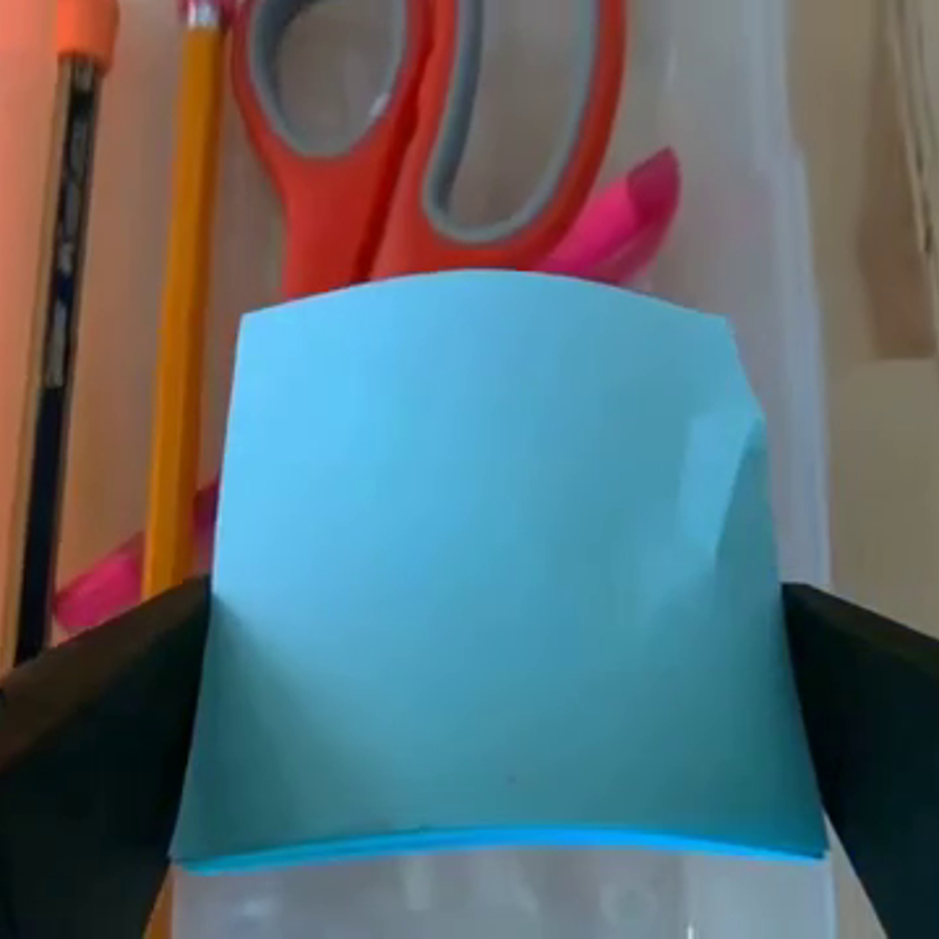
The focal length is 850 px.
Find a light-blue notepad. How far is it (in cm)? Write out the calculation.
Location: (499, 679)
Opposite edges: (486, 272), (499, 843)
Apparent size = sqrt((499 - 486)^2 + (843 - 272)^2) = 571 px
Physical size ≈ 6.0 cm
Depth = focal length * physical size / apparent size = 850 * 6.0 / 571 = 8.9 cm
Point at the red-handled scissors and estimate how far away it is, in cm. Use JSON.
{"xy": [366, 186], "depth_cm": 14.7}
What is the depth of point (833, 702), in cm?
9.2
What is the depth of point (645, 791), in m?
0.081
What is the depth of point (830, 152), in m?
0.175
